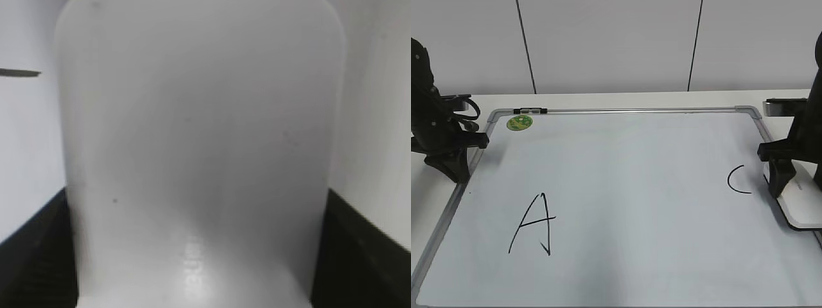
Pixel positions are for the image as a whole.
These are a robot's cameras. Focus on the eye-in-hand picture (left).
dist pixel (228, 146) to the eraser seen at (196, 103): 12 millimetres.
dist pixel (251, 21) to pixel (233, 109): 18 millimetres.
dist pixel (366, 211) to pixel (284, 244): 95 millimetres.
dist pixel (239, 33) to pixel (57, 239): 59 millimetres.
